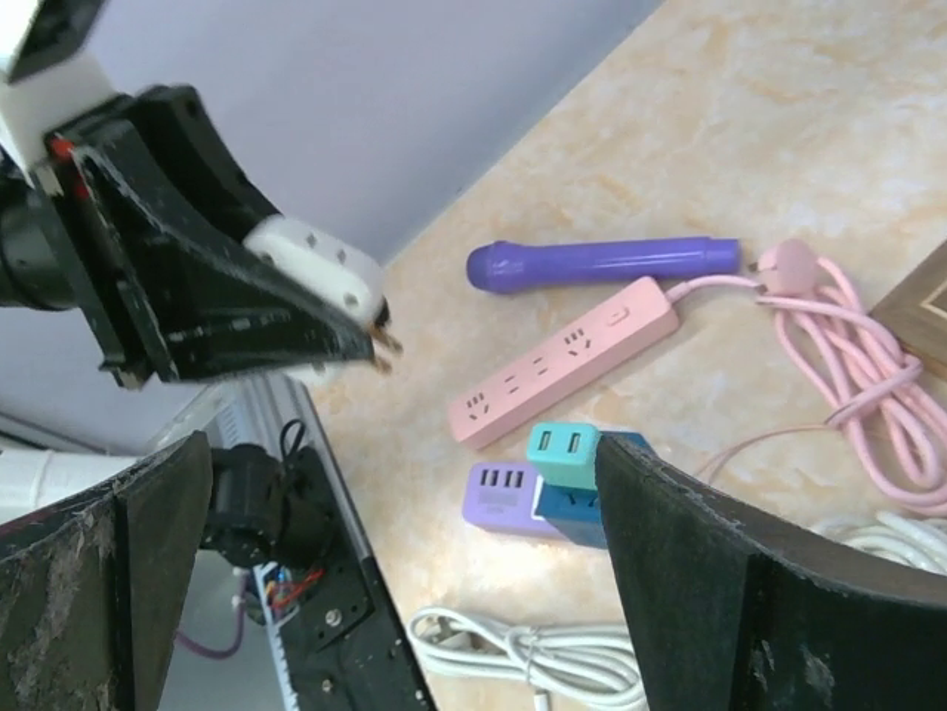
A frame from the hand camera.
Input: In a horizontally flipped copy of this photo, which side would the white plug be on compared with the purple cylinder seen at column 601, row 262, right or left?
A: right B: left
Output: A
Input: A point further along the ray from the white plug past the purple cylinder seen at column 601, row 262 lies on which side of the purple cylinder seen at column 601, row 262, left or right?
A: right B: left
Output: A
